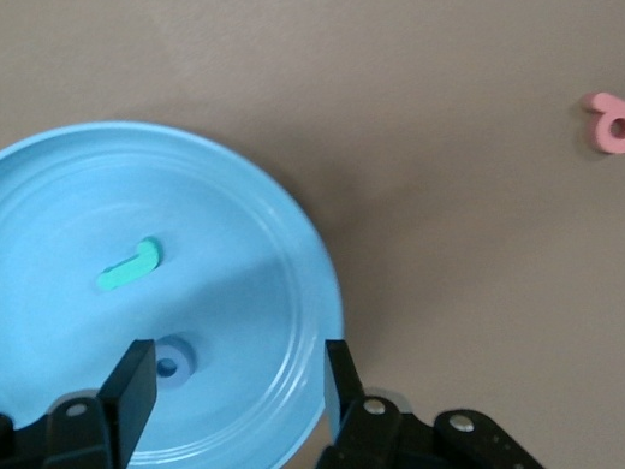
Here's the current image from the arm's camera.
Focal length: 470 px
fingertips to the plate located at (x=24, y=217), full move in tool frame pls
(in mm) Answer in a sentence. In the tool frame, the plate located at (x=24, y=217) is offset from the fingertips by 103 mm left, 43 mm up and 55 mm forward.
